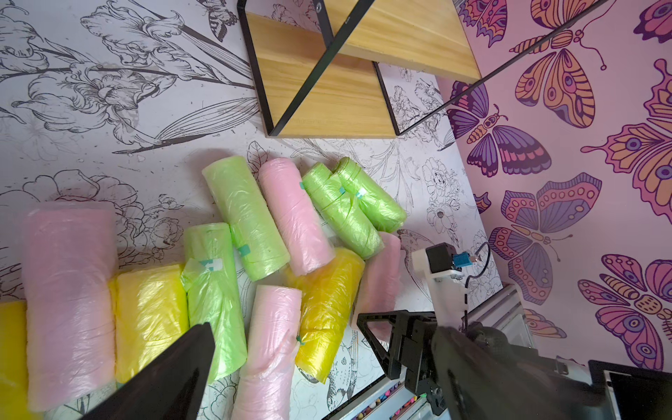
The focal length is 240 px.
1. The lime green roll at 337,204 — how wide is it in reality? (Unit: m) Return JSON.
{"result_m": 0.051}
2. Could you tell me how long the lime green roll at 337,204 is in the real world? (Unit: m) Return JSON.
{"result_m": 0.144}
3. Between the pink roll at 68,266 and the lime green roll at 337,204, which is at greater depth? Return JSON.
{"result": "lime green roll"}
